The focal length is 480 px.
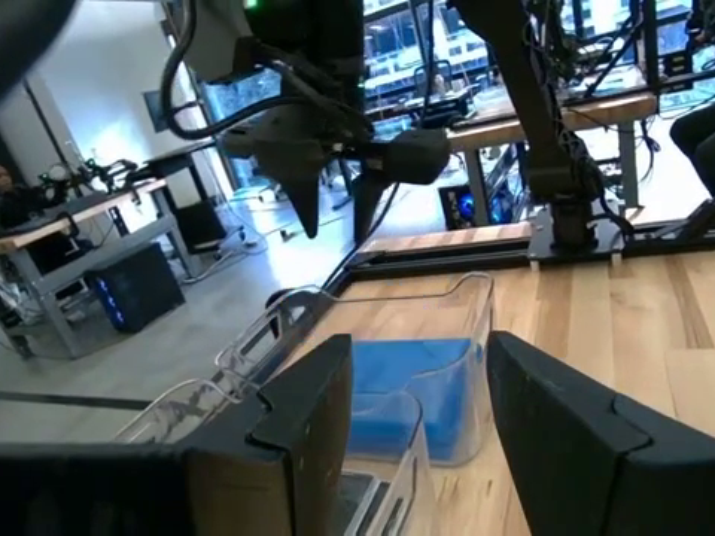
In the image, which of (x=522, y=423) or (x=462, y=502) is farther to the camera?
(x=462, y=502)

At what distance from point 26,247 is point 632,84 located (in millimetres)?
3690

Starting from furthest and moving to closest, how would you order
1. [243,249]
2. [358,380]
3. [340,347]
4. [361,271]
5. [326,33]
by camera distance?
[243,249], [361,271], [358,380], [326,33], [340,347]

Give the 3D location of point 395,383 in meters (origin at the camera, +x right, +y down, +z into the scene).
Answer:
(0.039, 0.118, 0.491)

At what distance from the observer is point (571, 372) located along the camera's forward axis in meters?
0.081

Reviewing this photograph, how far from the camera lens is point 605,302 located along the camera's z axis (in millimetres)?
581

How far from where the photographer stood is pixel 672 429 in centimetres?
6.0

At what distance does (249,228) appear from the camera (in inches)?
199.35

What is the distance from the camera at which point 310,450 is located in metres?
0.070

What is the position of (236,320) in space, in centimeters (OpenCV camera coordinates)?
(-80.3, 35.3, 323.8)

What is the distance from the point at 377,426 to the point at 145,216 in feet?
13.989

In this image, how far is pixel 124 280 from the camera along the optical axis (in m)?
3.497

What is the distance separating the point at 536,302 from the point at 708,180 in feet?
7.556

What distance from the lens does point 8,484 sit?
0.118 ft

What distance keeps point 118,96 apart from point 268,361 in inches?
189.68

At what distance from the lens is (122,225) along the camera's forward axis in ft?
13.263

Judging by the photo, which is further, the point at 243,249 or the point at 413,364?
the point at 243,249

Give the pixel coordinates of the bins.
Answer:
[411, 417]
